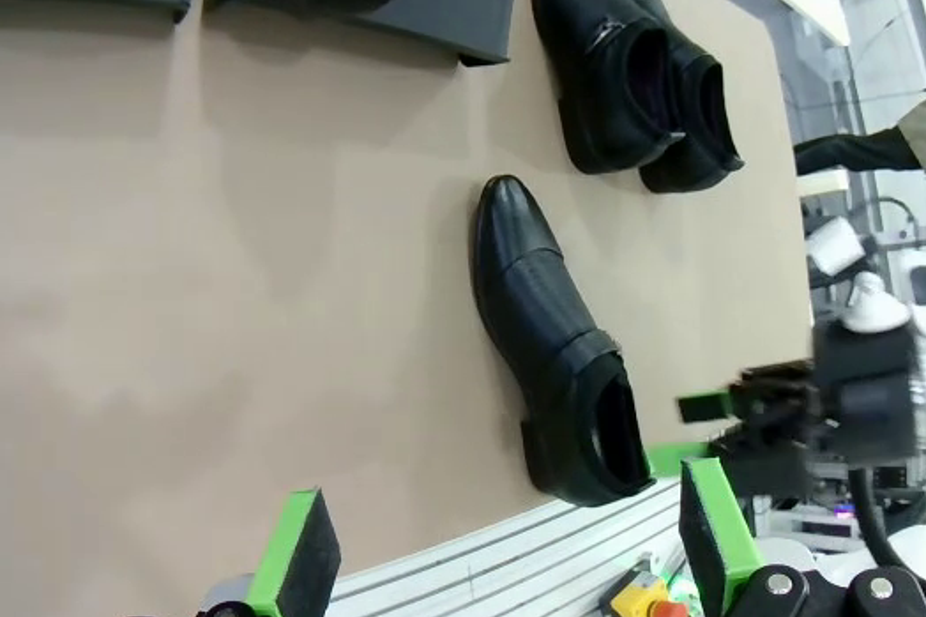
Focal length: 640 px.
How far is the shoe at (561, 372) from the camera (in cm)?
49.5
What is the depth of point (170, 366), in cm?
35.3
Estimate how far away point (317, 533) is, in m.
0.132
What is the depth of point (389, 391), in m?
0.454
